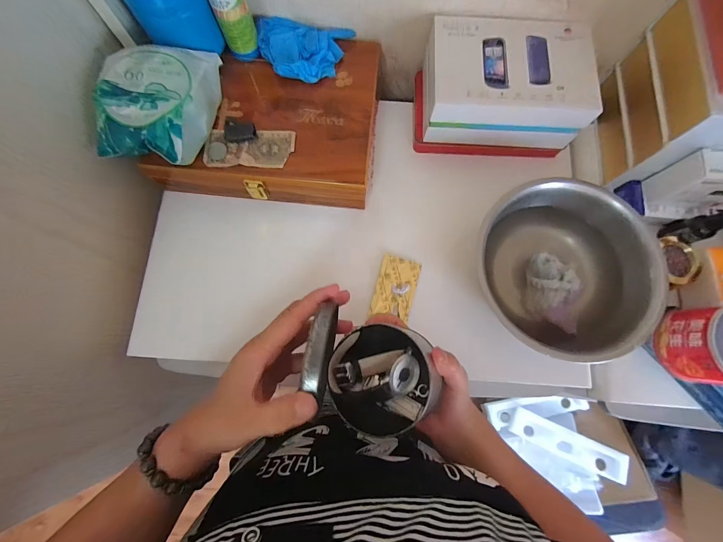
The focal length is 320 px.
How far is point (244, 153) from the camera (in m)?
0.381
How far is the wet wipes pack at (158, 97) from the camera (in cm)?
36.2
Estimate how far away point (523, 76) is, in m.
0.371
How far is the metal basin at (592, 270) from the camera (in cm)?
38.0
